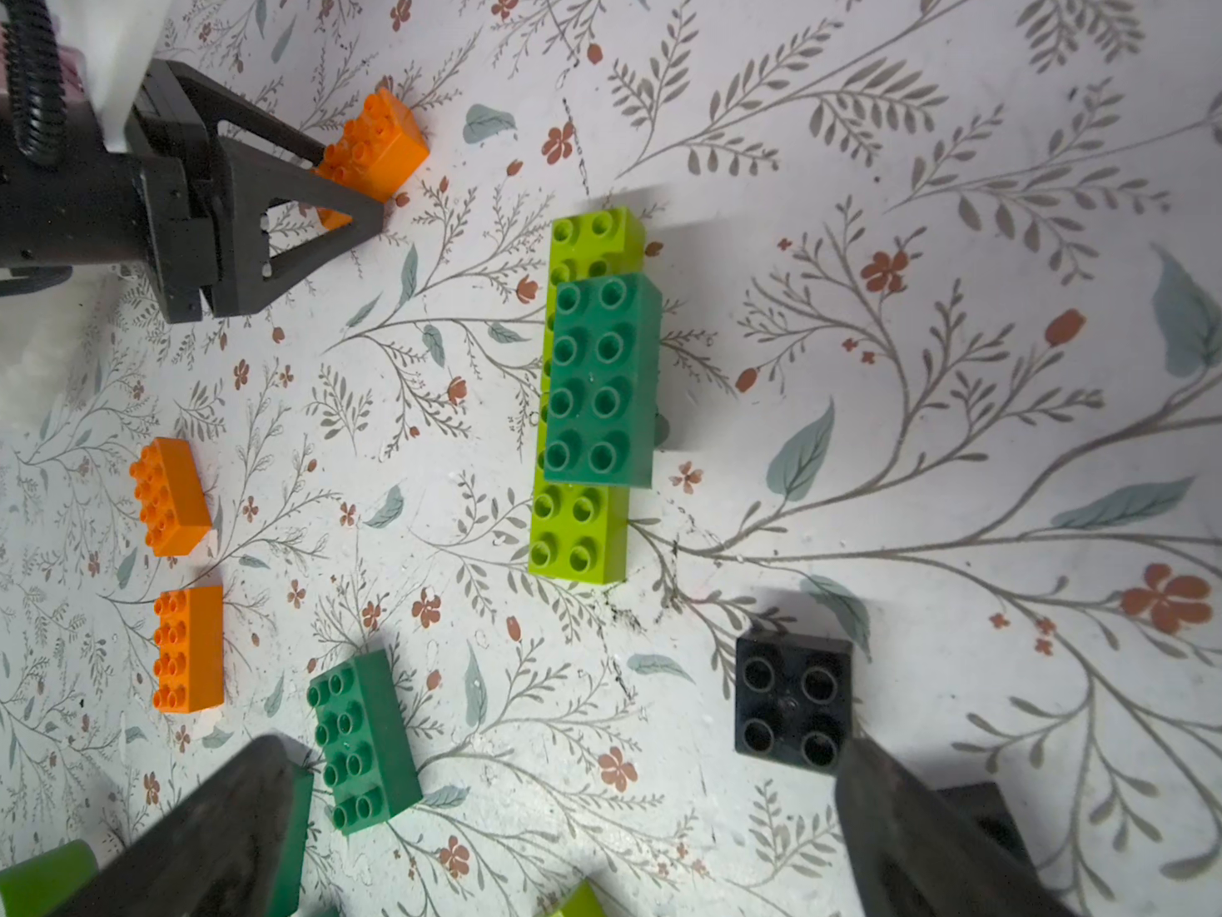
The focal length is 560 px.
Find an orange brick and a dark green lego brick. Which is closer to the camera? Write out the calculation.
Orange brick: pixel (175, 515), depth ≈ 33.5 cm
Dark green lego brick: pixel (369, 769), depth ≈ 24.1 cm
Depths: 24.1 < 33.5
Closer: dark green lego brick
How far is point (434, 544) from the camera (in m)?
0.259
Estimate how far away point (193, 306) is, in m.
0.235
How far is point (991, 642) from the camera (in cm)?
15.6
